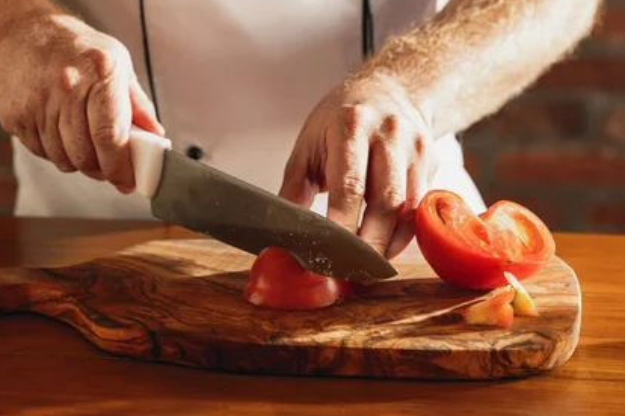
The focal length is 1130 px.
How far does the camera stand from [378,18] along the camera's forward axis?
4.95 ft

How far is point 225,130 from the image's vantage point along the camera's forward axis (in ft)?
4.79

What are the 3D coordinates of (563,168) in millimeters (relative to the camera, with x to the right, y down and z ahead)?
(521, -83, 2345)

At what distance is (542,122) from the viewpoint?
7.64 ft

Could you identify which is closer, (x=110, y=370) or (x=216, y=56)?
(x=110, y=370)

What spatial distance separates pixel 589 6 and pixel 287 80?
43 cm

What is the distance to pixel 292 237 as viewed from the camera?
1028 millimetres

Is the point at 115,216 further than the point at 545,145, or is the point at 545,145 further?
the point at 545,145

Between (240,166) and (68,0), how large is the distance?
312 mm

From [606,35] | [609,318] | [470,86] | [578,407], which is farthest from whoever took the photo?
[606,35]

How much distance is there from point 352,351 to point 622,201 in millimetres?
1562

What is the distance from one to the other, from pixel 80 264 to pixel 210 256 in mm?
136

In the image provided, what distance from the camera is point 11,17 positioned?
1.21 metres

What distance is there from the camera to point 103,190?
1.52 m

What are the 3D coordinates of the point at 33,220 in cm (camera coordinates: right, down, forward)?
(-35, 2, 140)

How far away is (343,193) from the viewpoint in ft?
3.55

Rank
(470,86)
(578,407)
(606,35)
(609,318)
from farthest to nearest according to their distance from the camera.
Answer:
(606,35) > (470,86) > (609,318) > (578,407)

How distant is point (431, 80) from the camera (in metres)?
1.29

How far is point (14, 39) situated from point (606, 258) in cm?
69

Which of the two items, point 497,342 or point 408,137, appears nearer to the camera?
point 497,342

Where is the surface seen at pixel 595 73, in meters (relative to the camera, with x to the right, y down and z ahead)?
(0.58, -0.27, 2.30)

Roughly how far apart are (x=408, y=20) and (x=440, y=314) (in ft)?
2.06

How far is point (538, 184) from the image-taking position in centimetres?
236
